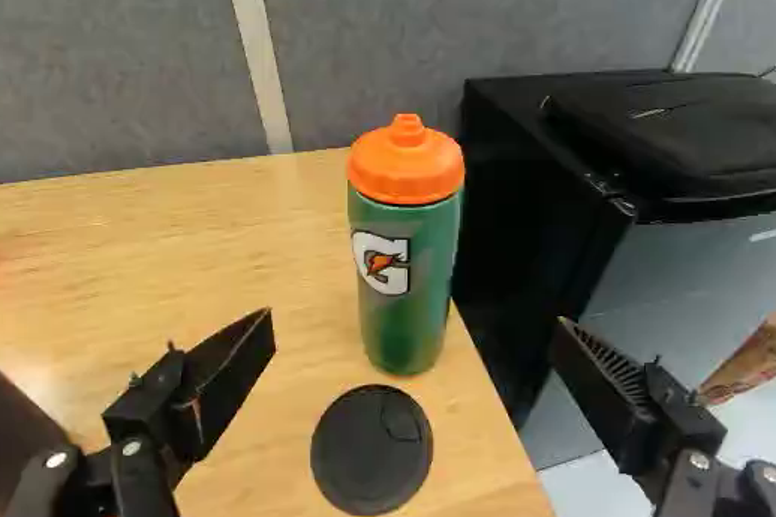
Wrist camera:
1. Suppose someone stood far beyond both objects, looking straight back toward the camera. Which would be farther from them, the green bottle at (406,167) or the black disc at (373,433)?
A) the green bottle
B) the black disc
A
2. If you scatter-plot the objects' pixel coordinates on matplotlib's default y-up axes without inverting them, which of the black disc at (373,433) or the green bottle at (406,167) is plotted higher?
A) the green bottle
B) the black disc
B
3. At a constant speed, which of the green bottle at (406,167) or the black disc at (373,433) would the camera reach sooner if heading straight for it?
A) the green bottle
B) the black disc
A
